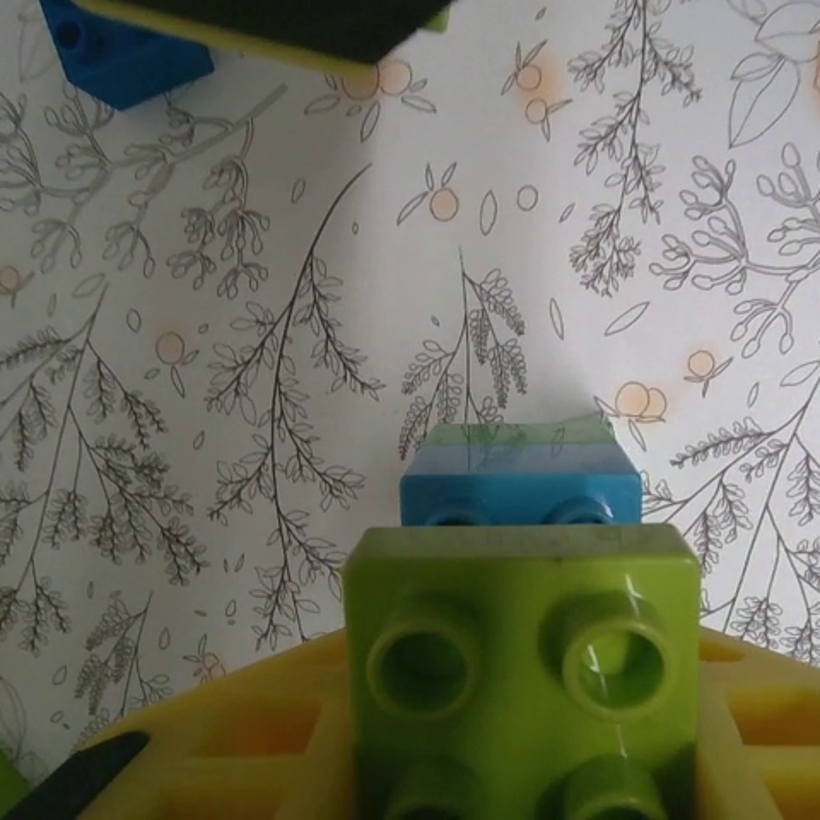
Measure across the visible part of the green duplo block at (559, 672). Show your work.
Actual size: about 3.4 cm
Opposite edges: (351, 672), (697, 672)
Apparent size = 697 - 351 = 346 px
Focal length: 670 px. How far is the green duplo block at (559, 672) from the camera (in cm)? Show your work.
Depth = focal length * actual size / apparent size = 670 * 3.4 / 346 = 6.6 cm
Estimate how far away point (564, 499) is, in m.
0.086
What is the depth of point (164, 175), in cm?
18.9
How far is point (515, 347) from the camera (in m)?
0.182
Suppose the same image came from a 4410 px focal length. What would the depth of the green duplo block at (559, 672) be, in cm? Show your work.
Depth = focal length * actual size / apparent size = 4410 * 3.4 / 346 = 43.3 cm
